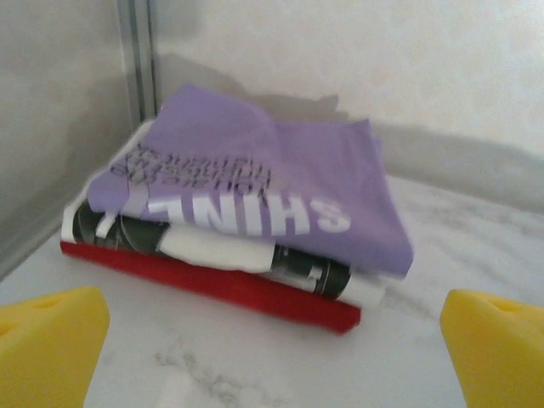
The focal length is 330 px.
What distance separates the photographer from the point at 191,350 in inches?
9.40

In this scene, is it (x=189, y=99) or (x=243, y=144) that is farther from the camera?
(x=189, y=99)

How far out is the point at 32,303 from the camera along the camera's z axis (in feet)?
0.262

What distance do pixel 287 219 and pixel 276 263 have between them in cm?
3.6

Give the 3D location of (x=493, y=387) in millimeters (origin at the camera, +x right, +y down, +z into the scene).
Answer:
(50, 42, 75)

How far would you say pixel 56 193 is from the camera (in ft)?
1.220

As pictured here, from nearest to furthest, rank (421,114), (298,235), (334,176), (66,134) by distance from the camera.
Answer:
1. (298,235)
2. (334,176)
3. (66,134)
4. (421,114)

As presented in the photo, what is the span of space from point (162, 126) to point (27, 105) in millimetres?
135

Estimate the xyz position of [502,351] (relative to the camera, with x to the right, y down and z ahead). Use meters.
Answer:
(0.051, 0.032, 0.072)

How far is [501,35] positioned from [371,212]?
260 mm

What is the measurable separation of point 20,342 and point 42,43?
1.151 ft

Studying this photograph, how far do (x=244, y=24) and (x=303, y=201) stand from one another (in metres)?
0.279

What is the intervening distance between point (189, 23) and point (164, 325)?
370 mm

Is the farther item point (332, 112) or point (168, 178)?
point (332, 112)

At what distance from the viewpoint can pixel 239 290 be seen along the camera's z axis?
25.7 cm

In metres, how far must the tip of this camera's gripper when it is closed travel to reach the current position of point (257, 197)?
0.146

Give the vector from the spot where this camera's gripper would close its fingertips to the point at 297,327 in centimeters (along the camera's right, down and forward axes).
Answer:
(2.0, 7.0, 16.9)

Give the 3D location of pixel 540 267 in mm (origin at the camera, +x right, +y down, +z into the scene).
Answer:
(296, 71, 361)

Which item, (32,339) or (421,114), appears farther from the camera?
(421,114)

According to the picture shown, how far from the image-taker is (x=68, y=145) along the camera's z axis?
386 mm

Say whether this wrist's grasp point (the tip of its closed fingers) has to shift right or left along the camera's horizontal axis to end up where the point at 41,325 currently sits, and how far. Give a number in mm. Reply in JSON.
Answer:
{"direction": "left", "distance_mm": 50}

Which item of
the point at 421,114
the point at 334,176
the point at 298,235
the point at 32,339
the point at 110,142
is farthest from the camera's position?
the point at 110,142

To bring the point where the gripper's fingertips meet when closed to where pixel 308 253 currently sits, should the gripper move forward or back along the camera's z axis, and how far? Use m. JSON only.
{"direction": "forward", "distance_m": 0.150}

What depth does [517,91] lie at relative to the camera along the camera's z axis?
37.5cm

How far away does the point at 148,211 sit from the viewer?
0.231 m

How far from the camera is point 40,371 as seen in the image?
0.070 metres

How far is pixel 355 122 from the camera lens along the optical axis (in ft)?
1.187
